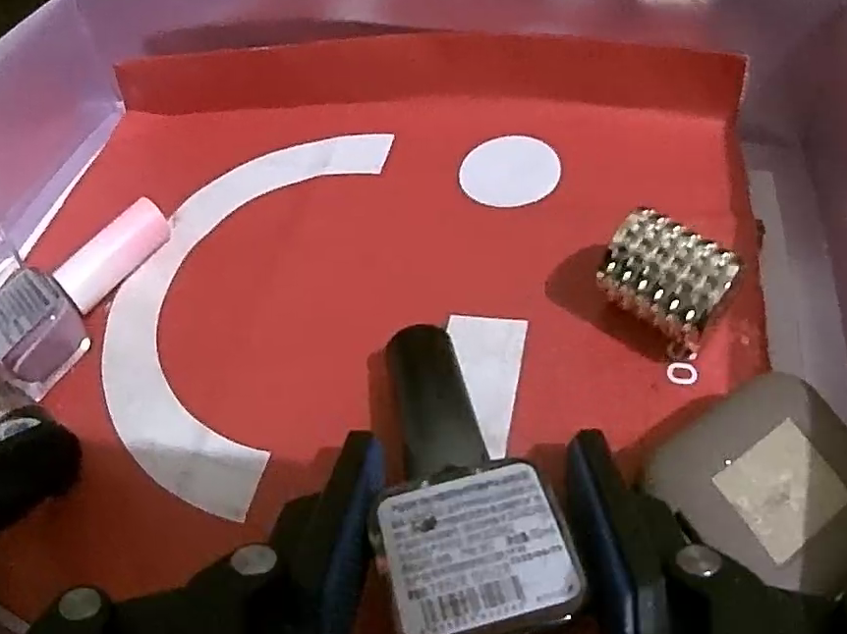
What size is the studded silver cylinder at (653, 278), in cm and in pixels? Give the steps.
True span ≈ 2.9 cm
Opposite edges: (606, 253), (717, 313)
Apparent span = √((717 − 606)² + (313 − 253)²) = 126 px
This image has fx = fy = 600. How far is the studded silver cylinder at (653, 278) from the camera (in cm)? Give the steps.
Depth = focal length × true span ÷ apparent span = 600 × 2.9 ÷ 126 = 13.8 cm
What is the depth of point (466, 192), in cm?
18.6
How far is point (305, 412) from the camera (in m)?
0.143
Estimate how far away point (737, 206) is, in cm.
17.1
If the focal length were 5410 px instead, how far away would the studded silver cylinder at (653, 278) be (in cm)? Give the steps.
Depth = focal length × true span ÷ apparent span = 5410 × 2.9 ÷ 126 = 124.5 cm
